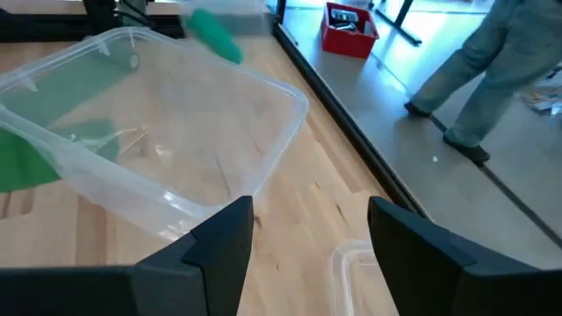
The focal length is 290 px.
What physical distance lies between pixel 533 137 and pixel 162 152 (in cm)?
271.8

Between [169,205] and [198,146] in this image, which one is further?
[198,146]

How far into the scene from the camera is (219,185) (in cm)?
39.3

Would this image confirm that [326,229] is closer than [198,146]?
Yes

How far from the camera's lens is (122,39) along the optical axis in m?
0.34

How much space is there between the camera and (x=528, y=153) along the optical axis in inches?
79.49

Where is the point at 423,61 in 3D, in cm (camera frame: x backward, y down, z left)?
(-266.6, -92.2, -129.4)

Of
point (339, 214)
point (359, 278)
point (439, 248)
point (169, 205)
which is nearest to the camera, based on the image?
point (439, 248)

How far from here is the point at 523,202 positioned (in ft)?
5.53

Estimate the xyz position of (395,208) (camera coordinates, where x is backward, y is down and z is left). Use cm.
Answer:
(-9.2, 1.6, -3.5)

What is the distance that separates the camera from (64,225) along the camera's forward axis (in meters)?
0.32

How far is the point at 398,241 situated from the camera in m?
0.08

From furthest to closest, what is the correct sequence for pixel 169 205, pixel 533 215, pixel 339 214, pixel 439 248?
1. pixel 533 215
2. pixel 339 214
3. pixel 169 205
4. pixel 439 248

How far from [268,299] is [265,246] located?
61mm

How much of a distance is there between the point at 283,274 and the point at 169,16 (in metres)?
0.63

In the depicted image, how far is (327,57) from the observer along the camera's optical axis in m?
2.41

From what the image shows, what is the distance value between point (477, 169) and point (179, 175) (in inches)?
77.40

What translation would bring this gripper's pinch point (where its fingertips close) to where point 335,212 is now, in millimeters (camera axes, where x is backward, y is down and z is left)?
(-288, 57, -57)

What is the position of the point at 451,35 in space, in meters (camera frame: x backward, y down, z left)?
(-3.192, -1.395, -1.872)

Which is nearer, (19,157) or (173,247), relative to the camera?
(173,247)

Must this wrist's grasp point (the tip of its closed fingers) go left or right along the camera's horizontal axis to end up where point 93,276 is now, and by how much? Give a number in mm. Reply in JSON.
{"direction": "left", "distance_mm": 35}

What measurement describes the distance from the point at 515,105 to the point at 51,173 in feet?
10.19

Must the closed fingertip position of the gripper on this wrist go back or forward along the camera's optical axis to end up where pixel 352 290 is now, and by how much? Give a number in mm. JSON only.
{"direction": "forward", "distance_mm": 221}

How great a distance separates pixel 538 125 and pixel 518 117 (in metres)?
0.16

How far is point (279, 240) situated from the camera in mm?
356

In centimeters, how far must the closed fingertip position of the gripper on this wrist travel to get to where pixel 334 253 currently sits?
27.1

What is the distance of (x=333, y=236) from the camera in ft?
1.22
